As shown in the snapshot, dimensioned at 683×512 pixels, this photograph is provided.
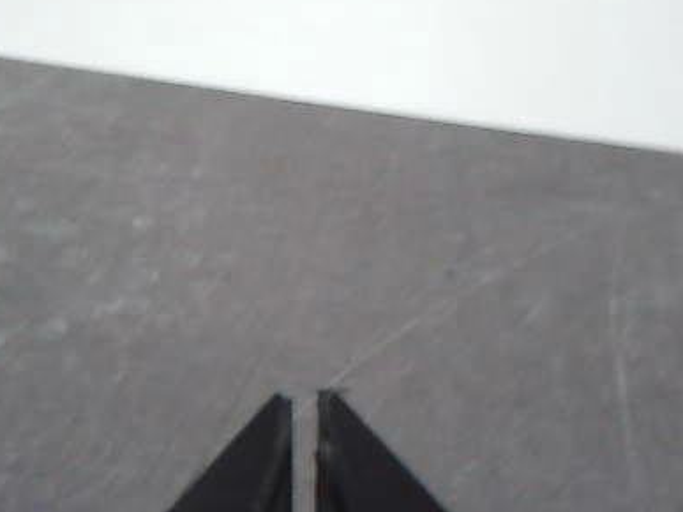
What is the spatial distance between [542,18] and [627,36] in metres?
0.075

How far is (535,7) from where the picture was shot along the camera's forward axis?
68.6 centimetres

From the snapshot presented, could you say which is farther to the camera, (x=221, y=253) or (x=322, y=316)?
(x=221, y=253)

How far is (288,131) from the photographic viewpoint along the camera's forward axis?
0.650 metres

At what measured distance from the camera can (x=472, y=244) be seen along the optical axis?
51.5cm

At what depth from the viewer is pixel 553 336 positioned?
0.434 metres

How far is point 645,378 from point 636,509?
0.321ft

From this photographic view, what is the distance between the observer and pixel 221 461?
0.101 m

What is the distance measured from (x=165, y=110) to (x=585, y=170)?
0.351m

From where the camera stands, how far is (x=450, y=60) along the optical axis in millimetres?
710

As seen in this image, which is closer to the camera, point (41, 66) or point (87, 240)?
point (87, 240)

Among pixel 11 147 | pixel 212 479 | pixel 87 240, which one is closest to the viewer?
pixel 212 479

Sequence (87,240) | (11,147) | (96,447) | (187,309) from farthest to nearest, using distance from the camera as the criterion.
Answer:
(11,147) → (87,240) → (187,309) → (96,447)

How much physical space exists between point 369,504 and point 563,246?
46.6 centimetres

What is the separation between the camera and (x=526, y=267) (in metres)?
0.499

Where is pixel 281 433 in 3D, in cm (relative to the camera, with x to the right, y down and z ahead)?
(-0.8, 2.4, 11.0)

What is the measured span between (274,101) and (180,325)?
369 millimetres

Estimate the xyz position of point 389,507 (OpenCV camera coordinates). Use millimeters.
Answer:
(5, 28, 89)

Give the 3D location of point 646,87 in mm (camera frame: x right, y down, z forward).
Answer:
(269, -149, 717)

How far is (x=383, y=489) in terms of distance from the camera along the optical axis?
0.093m

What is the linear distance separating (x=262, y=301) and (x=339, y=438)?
12.45 inches

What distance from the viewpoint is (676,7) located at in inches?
26.93

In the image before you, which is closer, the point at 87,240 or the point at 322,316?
the point at 322,316
